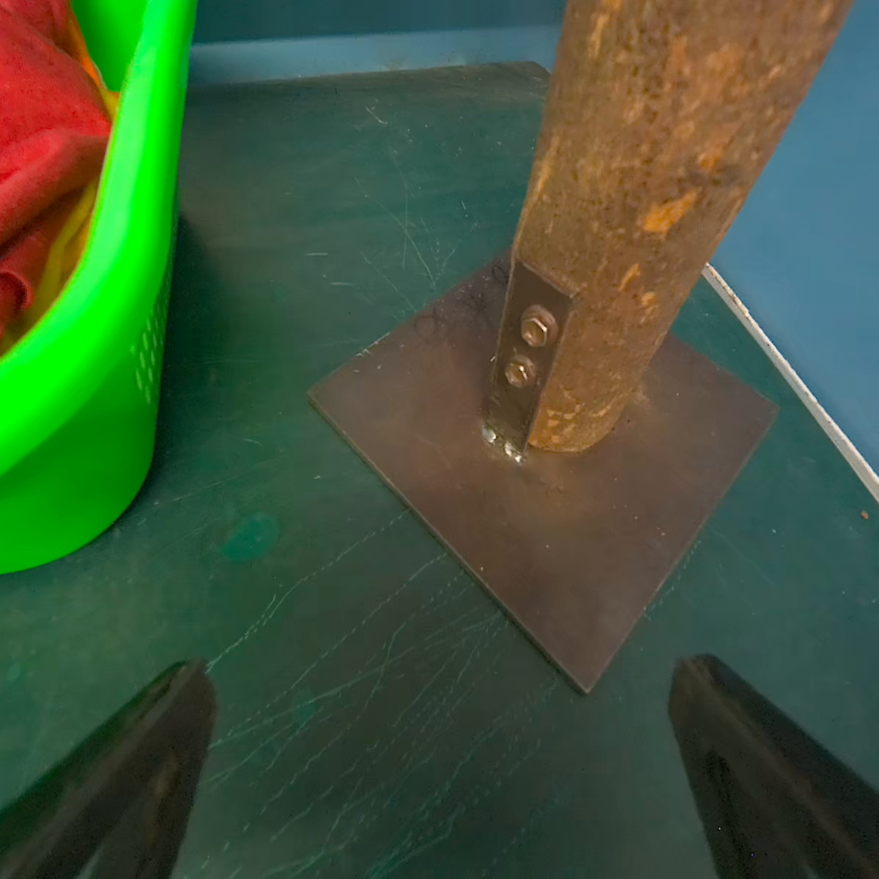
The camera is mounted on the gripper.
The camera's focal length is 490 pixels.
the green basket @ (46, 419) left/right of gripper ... left
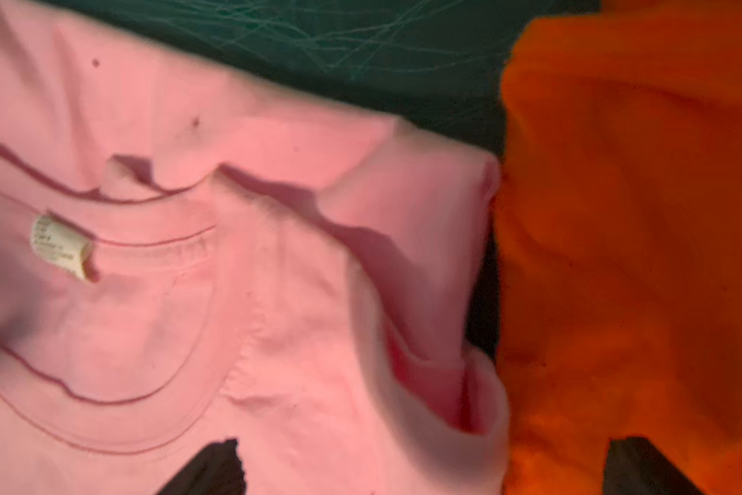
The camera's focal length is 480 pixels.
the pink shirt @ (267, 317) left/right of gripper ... left
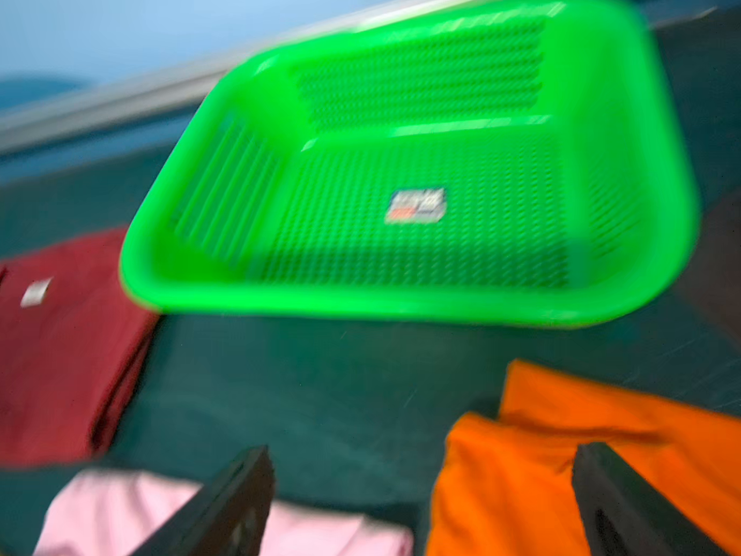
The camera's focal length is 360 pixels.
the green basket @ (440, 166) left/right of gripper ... right
